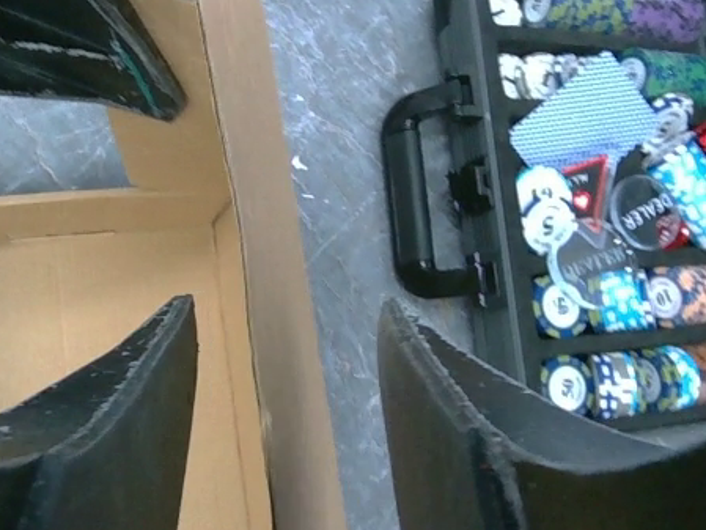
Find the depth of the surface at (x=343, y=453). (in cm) 42.5cm.
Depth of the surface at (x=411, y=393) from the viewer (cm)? 11.1cm, roughly.
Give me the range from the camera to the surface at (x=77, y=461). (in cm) Its depth is about 6.6cm.
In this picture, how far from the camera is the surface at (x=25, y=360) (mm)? I'd estimate 358mm.
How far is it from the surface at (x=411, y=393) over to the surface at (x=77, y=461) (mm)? It comes to 58mm.
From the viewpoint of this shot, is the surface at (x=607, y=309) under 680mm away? yes
